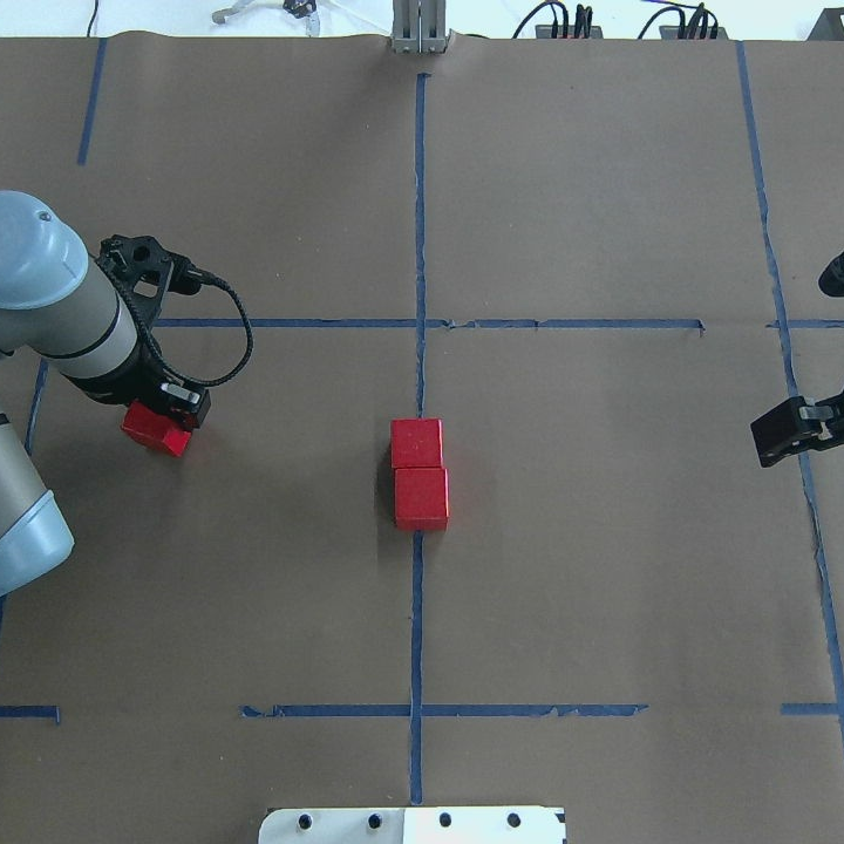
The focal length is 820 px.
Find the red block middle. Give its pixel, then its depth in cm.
(415, 441), 79.4 cm
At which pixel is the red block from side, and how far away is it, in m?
(421, 494), 0.779 m
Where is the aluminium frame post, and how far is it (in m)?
(419, 26), 0.992 m
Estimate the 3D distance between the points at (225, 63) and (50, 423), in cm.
49.9
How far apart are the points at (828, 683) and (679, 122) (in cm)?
65.4
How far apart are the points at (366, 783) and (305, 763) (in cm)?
5.8
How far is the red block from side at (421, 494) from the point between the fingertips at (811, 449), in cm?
34.5
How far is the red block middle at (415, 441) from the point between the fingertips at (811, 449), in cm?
35.2
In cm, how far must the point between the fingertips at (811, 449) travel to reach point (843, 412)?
11.5
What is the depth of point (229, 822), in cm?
72.2
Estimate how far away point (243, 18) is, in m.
1.193
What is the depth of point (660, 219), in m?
0.944
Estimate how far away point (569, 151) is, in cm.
97.8
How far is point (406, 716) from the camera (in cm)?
75.6
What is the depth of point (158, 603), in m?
0.789
